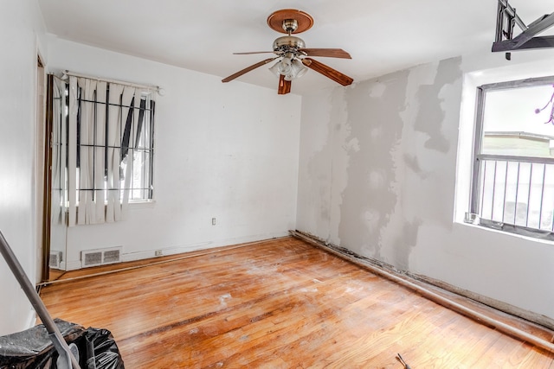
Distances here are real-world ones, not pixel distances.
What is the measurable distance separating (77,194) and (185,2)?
2.30m

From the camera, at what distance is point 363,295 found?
2.82 m

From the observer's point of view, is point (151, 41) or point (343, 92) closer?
point (151, 41)

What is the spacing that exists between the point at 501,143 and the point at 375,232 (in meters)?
1.65

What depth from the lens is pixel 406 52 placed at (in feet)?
9.18

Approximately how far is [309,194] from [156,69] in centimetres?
290

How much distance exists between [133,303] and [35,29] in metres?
2.36

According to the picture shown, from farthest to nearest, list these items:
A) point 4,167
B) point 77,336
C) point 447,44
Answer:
point 447,44 → point 4,167 → point 77,336

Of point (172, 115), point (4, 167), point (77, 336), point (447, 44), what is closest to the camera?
point (77, 336)

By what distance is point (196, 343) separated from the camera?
199 cm

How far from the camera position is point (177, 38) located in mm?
2721

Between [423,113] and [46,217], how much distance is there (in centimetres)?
412

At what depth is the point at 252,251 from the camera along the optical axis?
13.2 feet

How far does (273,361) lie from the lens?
6.04ft

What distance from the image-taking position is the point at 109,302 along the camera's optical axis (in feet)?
8.15

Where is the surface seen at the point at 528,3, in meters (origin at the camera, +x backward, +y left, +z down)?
(-1.87, -1.69, -1.21)

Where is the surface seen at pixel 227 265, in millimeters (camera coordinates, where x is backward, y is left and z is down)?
(-3475, 621, 1015)

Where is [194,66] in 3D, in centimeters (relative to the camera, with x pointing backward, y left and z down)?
(-359, 106, -151)

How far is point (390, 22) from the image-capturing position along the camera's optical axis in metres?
2.23

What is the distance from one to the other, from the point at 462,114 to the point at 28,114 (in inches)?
145

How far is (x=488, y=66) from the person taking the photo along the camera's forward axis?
8.53 ft

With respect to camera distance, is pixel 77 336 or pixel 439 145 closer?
pixel 77 336
